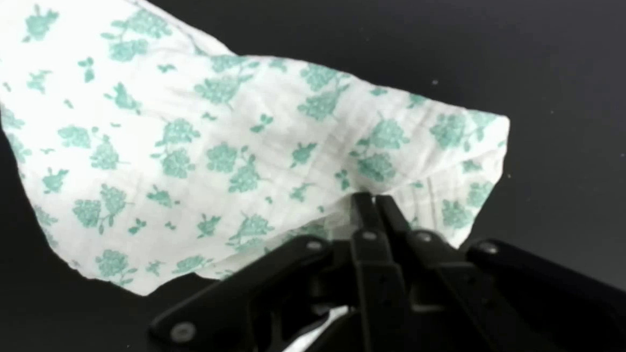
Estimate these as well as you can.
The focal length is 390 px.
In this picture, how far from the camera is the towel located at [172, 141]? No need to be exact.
0.16 m
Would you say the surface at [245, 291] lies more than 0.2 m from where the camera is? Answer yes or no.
no
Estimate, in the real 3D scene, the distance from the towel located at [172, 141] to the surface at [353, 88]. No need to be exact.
0.08 m
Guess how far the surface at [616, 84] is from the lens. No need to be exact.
0.18 m
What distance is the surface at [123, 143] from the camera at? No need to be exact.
0.16 m
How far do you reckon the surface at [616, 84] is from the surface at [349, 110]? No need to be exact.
0.12 m
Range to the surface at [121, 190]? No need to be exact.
0.17 m
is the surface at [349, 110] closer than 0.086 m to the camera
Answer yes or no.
no
